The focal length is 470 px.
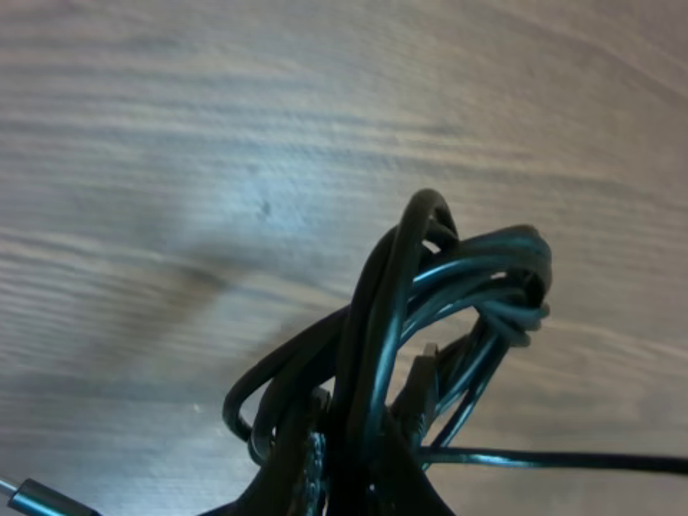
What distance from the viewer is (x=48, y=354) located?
9.53 inches

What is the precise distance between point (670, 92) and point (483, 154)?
0.673 feet

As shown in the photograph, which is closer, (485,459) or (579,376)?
(485,459)

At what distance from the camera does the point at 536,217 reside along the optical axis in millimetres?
347

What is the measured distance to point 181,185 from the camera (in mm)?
263

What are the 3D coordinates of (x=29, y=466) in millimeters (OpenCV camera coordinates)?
(-162, 108, 240)

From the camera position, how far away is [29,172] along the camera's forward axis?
238mm

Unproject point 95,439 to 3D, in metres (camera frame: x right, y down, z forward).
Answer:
(-0.133, 0.097, 0.250)

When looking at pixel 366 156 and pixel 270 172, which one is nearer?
pixel 270 172

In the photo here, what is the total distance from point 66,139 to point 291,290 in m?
0.145

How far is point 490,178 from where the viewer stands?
0.332 metres

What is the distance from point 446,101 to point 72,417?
297 mm

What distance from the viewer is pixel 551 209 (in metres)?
0.351

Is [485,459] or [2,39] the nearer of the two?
[2,39]

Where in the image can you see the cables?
(486, 273)

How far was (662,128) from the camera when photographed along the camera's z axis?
39.2cm

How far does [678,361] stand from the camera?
40.2 centimetres

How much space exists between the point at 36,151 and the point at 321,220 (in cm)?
15.6
